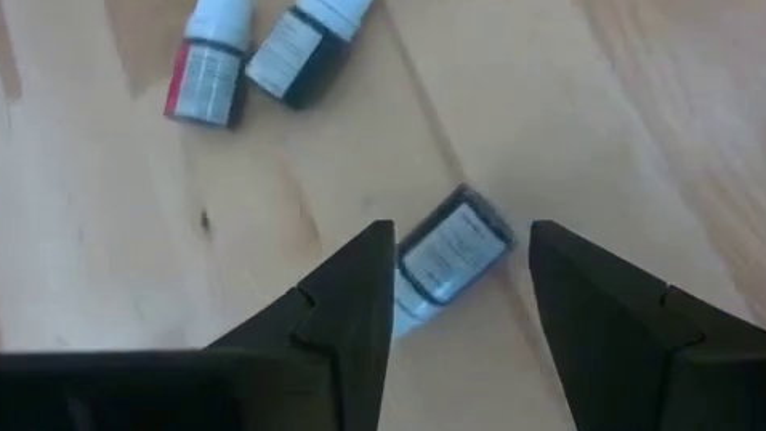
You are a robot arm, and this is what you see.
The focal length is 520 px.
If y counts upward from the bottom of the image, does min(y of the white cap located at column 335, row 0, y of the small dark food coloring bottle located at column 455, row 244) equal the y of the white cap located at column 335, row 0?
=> no
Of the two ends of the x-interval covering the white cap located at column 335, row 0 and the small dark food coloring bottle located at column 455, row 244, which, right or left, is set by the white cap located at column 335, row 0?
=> left
